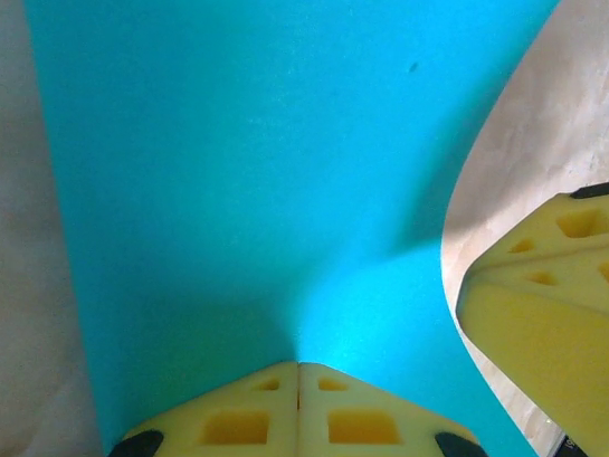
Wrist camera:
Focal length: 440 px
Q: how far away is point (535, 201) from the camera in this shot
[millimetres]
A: 175
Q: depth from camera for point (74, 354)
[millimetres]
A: 61
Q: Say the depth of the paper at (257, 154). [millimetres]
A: 72
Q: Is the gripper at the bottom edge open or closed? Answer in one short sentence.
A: The gripper is closed, with its two fingertips touching.
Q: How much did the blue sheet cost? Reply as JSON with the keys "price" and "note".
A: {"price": null, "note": "The photo doesn't show what it cost."}
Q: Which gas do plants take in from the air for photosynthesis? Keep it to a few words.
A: Carbon dioxide
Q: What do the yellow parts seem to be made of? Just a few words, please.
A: Molded or 3D-printed plastic
